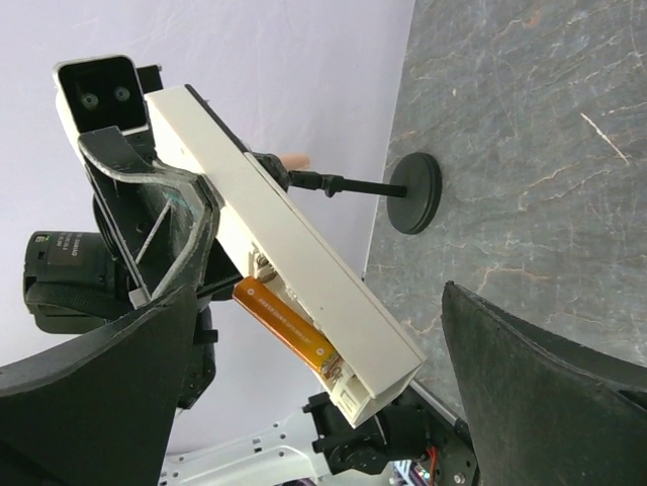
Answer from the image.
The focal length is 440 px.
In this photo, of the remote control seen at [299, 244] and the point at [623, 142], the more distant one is the point at [623, 142].
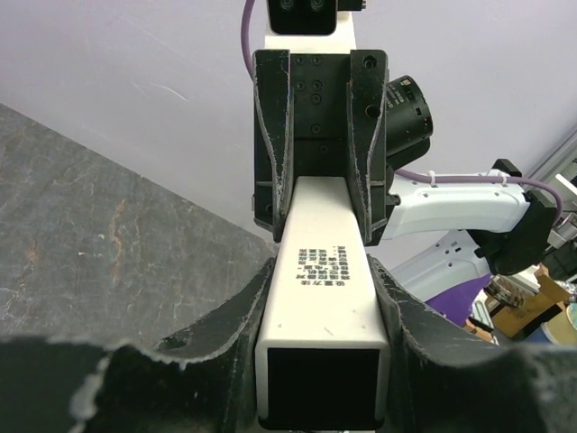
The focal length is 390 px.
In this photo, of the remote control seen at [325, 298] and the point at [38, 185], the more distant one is the point at [38, 185].
